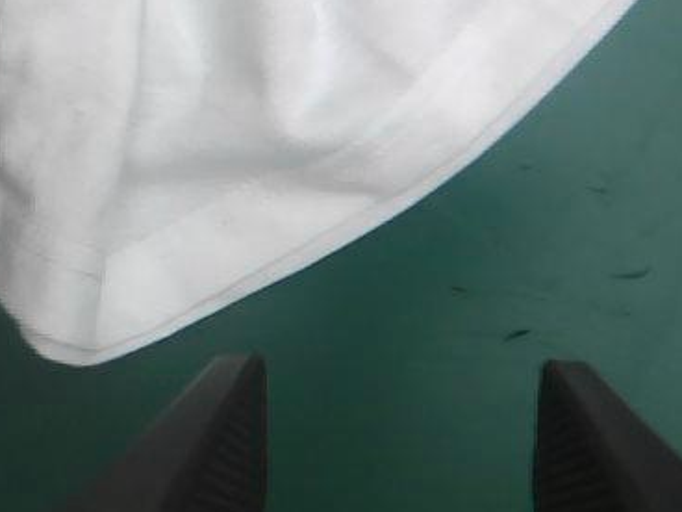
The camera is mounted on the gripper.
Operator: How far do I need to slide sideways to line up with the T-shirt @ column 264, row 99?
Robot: 3.2 centimetres left
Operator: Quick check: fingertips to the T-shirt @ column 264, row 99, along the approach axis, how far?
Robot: 11.0 centimetres
